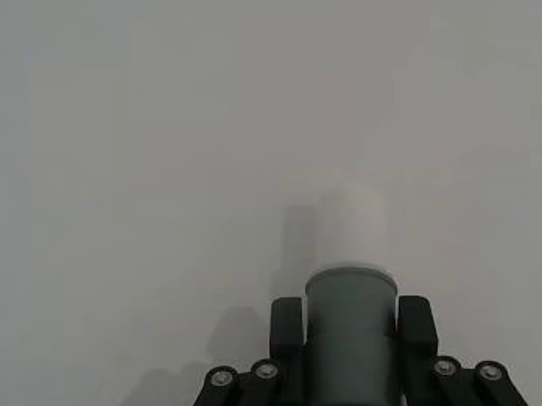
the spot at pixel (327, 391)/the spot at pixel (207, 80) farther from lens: The spot at pixel (207, 80).
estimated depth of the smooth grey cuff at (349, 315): 0.164 metres.
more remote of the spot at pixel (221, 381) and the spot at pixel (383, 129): The spot at pixel (383, 129).
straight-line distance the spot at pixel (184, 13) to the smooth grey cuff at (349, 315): 0.212 metres.
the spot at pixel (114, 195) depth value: 0.262 metres.
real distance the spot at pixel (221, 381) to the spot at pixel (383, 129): 0.146 metres.
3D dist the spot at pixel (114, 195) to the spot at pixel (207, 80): 0.071 metres.
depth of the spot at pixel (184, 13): 0.321 metres.
